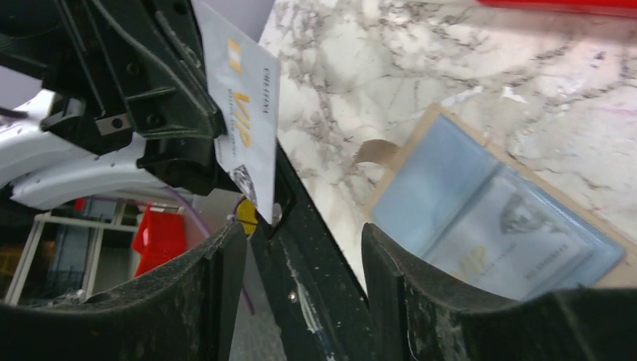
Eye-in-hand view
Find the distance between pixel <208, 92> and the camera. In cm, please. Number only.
16.2
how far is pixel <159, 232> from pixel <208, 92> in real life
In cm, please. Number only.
66.9
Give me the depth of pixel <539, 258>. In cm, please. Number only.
17.2
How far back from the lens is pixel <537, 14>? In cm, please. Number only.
20.6
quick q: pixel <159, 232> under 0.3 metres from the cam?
No.
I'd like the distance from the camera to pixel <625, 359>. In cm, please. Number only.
3.0
